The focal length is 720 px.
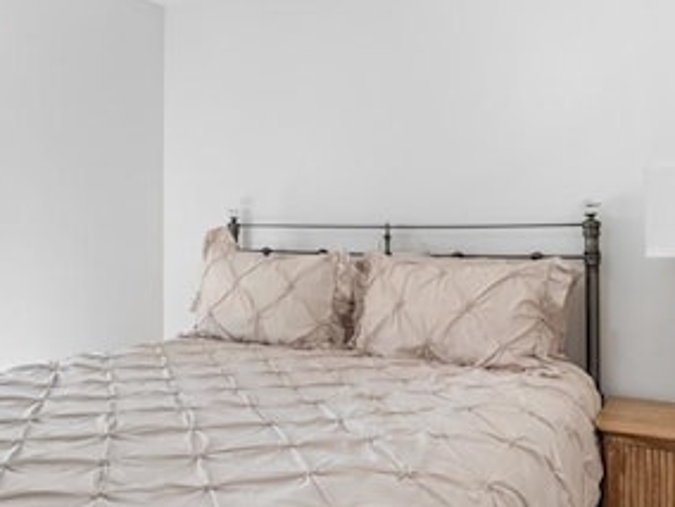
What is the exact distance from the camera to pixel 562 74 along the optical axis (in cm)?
293

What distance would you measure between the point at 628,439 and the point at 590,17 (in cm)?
160

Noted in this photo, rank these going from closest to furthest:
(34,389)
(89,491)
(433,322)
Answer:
1. (89,491)
2. (34,389)
3. (433,322)

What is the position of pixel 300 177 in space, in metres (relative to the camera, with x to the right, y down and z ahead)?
(-0.19, -0.38, 3.58)

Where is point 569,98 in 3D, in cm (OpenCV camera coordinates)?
(90, -61, 292)

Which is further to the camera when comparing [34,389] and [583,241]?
[583,241]

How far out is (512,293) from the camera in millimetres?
2601

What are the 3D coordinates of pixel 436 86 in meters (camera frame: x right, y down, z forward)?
(0.42, -0.73, 3.20)

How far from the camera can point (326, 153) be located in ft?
11.5

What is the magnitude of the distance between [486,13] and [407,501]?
2338mm

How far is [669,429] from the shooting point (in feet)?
7.58

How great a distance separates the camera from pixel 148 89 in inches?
154

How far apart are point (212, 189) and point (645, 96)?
2.14 m

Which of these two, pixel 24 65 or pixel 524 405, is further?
pixel 24 65

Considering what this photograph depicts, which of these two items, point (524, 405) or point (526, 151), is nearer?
point (524, 405)

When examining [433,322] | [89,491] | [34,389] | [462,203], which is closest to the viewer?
[89,491]

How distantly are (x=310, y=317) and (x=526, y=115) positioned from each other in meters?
1.21

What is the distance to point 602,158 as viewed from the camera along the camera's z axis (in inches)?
113

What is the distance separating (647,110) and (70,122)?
2.59m

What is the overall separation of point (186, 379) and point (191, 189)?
1.88m

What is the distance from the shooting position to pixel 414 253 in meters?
3.23

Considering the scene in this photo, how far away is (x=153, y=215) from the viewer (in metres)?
3.98

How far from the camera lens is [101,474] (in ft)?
4.46
